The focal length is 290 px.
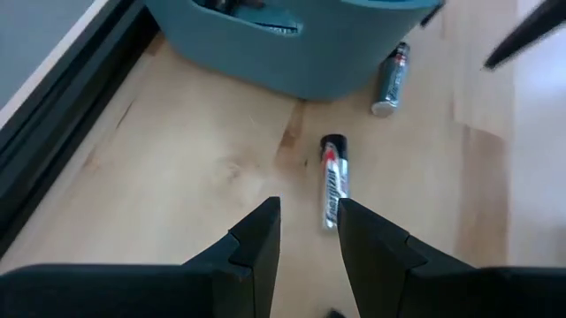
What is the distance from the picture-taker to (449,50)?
7.66 inches

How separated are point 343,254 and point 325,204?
4.2cm

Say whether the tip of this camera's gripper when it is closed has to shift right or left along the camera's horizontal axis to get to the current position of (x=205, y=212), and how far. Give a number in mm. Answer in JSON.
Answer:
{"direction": "left", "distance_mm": 49}

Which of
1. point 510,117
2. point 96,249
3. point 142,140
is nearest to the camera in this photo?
point 96,249

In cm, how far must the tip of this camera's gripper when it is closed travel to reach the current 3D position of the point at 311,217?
3.5

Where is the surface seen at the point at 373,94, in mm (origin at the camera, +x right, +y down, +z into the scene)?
(53, -41, 174)

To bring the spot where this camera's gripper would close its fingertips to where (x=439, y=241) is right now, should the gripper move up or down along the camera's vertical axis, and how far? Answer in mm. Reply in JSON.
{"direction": "down", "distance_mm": 22}

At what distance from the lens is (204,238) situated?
0.133 metres

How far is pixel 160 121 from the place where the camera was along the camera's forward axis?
15.2 centimetres

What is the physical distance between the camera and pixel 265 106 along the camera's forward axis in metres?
0.163

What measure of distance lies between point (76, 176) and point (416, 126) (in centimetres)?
18.3

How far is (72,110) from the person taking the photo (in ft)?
0.451

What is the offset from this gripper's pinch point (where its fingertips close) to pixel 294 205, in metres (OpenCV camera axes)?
(-0.006, 0.003, 0.034)

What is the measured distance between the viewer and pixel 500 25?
20.9cm

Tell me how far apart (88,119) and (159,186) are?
51 mm

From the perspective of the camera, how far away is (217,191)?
0.467 feet

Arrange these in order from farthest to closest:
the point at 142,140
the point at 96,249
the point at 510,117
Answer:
the point at 510,117
the point at 142,140
the point at 96,249

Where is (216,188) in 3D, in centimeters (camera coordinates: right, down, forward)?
(-3.5, 1.3, 14.3)

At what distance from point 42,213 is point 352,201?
13.8 centimetres

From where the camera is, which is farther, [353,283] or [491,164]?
[491,164]

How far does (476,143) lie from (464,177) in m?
0.025

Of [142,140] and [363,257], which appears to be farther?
[142,140]

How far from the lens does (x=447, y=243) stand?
14.6 centimetres

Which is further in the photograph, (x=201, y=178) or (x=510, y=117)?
(x=510, y=117)

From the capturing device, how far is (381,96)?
0.536ft

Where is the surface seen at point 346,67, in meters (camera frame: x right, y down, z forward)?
(0.027, -0.042, 0.127)
